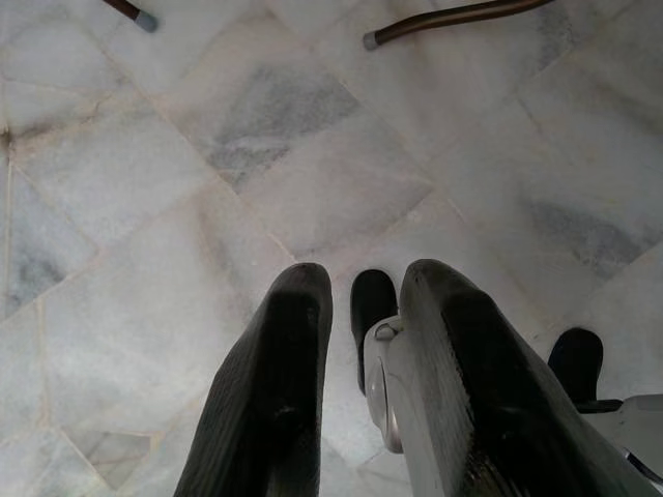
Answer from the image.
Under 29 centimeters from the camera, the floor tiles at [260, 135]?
no
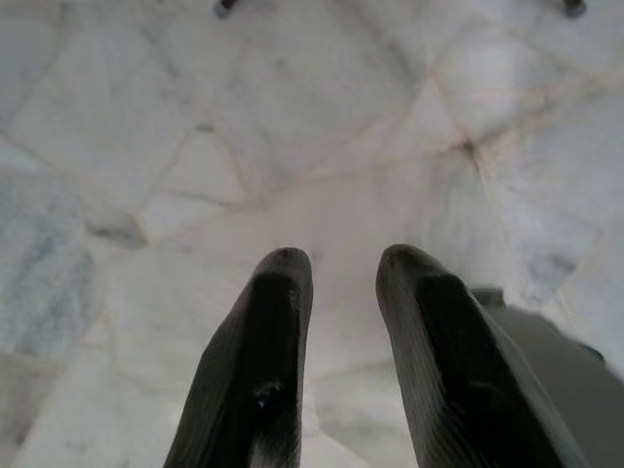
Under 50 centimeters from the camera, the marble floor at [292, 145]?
no
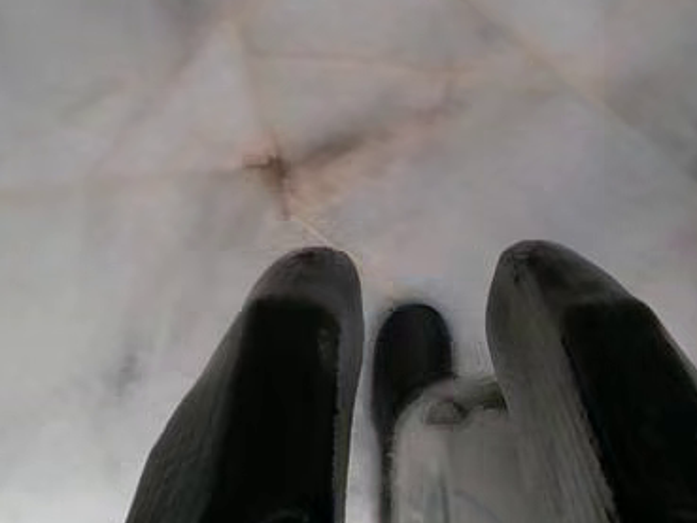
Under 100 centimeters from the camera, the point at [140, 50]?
yes
